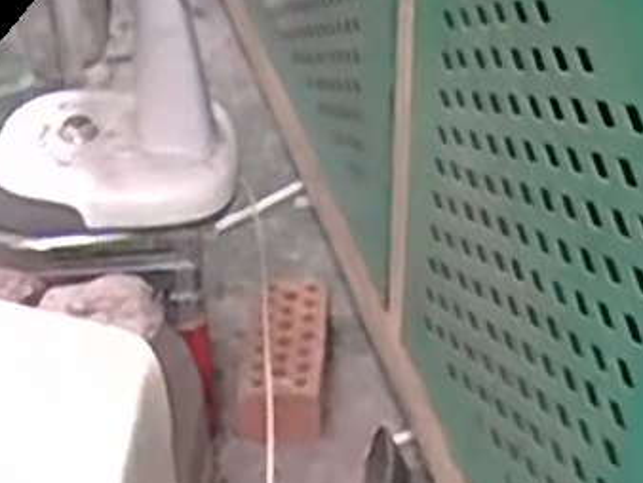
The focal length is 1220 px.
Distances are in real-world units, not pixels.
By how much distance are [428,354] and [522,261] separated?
0.31m

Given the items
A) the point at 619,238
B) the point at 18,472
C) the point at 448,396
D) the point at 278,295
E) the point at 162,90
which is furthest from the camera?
the point at 278,295

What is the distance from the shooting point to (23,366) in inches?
47.44

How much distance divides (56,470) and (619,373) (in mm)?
529

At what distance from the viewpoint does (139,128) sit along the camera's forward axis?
1.44 m

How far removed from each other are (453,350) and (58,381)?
0.39 meters

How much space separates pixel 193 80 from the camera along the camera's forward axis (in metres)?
1.37

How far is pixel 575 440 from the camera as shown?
0.94 m

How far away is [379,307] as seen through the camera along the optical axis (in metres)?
1.48

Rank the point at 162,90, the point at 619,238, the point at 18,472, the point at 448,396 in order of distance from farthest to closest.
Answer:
the point at 162,90 > the point at 448,396 > the point at 18,472 > the point at 619,238

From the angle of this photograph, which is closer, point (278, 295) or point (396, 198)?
point (396, 198)

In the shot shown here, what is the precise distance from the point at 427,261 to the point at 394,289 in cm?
15.7

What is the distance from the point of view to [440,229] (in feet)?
3.92

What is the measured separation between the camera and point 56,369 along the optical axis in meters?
1.20

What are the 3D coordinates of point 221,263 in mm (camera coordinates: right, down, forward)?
(-152, 34, 1864)

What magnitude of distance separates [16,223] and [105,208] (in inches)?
3.95

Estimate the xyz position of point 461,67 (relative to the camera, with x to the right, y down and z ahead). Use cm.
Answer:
(12.2, -15.2, 106.3)

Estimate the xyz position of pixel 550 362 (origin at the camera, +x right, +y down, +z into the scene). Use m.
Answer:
(0.184, 0.097, 0.967)

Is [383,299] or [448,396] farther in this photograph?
[383,299]

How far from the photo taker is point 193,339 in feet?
4.74

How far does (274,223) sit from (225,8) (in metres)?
0.56

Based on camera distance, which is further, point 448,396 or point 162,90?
point 162,90

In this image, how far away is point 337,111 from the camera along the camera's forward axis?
1.50 m
